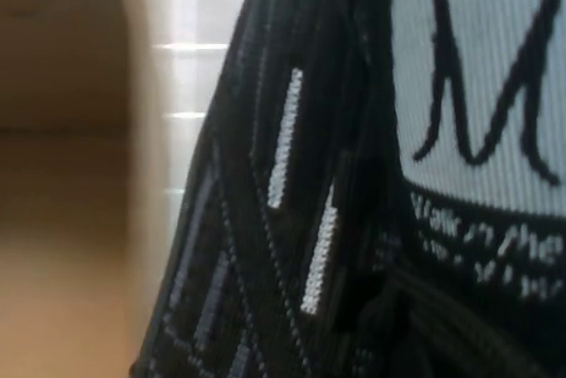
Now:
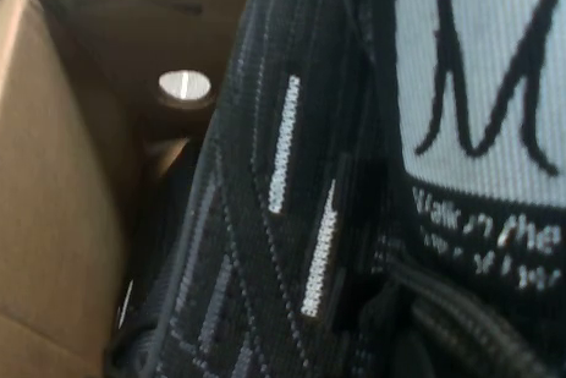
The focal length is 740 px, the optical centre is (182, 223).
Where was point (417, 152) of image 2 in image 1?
moved
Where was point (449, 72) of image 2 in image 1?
moved
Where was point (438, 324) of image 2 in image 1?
on the gripper
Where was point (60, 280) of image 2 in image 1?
out of view
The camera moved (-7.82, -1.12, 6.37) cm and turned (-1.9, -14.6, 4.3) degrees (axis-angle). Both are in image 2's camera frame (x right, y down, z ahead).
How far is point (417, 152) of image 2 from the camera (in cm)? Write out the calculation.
Match in image 1: it moved, so can't triangulate
Depth by eye ≈ 9.9 cm
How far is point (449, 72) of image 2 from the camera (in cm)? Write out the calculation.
Match in image 1: it moved, so can't triangulate
Depth by eye ≈ 9.0 cm
